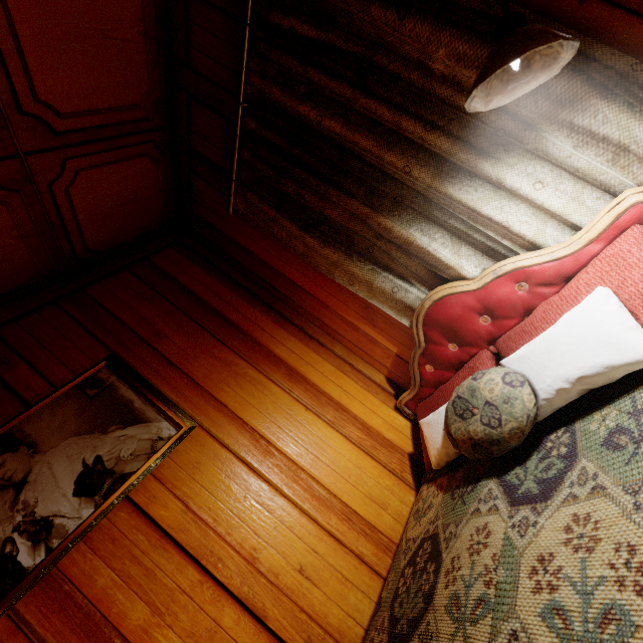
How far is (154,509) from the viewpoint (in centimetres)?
143

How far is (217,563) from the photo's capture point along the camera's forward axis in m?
1.38

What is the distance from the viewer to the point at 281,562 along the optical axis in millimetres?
1442

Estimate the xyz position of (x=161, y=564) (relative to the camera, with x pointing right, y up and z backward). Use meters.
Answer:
(-0.66, -1.00, -1.32)

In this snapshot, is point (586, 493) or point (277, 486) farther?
point (277, 486)

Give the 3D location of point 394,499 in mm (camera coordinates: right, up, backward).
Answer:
(397, -972, -1753)

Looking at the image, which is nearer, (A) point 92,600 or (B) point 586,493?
(B) point 586,493

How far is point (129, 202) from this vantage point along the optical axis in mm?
2053

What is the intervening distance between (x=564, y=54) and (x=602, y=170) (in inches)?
17.9

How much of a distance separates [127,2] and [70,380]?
1792 mm

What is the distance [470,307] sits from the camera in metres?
1.44

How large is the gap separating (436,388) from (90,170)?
2.25m

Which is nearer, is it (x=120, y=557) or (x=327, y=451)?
(x=120, y=557)

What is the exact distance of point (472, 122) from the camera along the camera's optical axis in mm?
1150

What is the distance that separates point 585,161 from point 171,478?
2058 mm

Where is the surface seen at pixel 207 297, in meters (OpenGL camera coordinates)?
(-0.79, 0.16, -2.22)

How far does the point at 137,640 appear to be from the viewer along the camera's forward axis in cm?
118

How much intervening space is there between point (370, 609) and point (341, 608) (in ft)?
0.45

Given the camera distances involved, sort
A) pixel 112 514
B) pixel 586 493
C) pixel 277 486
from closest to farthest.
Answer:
pixel 586 493 < pixel 112 514 < pixel 277 486

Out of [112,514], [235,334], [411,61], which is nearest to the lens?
[411,61]

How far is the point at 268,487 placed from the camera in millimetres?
1611

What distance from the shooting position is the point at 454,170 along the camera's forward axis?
127cm

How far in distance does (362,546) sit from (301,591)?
1.12ft
